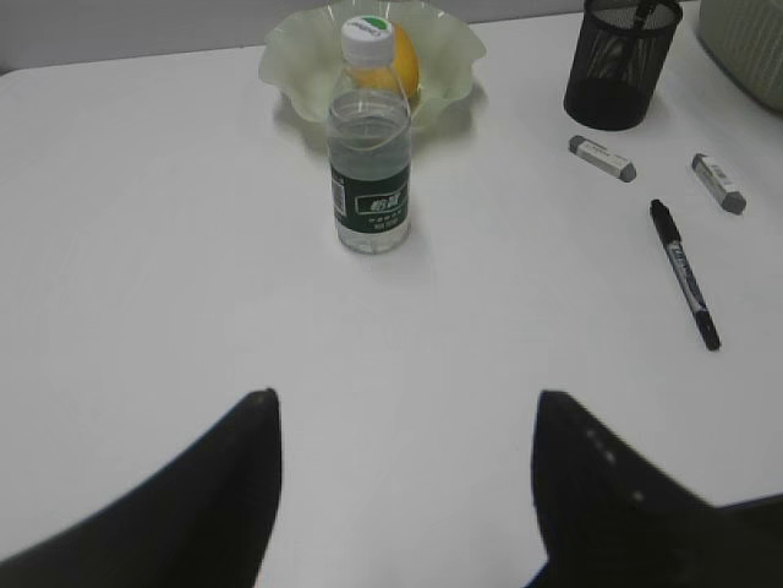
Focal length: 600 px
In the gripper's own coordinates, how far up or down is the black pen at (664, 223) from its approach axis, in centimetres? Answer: Down by 6.1 cm
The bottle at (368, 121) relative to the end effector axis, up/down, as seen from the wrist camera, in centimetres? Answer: Up by 2.5 cm
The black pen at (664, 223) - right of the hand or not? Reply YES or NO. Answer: YES
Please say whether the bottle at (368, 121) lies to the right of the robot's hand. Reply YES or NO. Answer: NO
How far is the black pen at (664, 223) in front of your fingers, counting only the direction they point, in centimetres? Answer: 35.6 cm
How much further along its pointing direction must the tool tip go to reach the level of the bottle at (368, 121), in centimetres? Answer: 29.2 cm
